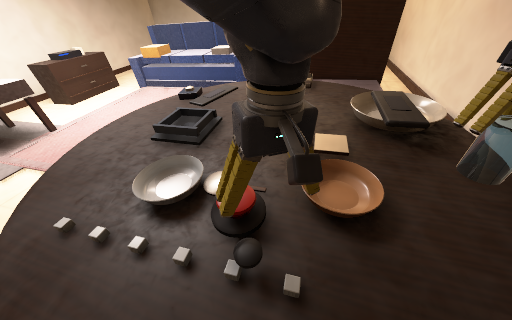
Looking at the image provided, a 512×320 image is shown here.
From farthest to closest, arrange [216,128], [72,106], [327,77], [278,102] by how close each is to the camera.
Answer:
[72,106] → [327,77] → [216,128] → [278,102]

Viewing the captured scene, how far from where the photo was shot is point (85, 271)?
0.328 m

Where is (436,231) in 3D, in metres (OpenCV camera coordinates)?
(0.312, 0.123, 0.343)

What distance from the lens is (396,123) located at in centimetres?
51.4

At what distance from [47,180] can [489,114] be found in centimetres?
99.1

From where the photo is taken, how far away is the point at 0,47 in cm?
307.1

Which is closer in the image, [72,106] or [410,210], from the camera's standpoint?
[410,210]

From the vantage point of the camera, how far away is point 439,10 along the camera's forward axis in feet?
7.872

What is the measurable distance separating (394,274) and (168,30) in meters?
4.681

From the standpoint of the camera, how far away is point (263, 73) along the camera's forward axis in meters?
0.176

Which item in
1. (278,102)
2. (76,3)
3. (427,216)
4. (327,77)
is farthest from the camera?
(76,3)

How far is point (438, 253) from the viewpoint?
314mm

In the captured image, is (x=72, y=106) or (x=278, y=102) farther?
(x=72, y=106)

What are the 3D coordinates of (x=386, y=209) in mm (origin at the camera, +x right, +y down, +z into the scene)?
(253, 96, 384)

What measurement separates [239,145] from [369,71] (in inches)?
56.60

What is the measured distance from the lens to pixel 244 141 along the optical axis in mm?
213

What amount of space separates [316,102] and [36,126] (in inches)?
144.51

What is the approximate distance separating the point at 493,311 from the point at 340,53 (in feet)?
4.548

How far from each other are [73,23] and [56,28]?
0.368 metres

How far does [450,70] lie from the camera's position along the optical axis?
2.076 meters

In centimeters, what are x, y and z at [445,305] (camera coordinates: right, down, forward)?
(25.0, 19.2, 26.1)

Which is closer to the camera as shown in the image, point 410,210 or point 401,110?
point 410,210

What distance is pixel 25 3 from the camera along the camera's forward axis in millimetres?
3275
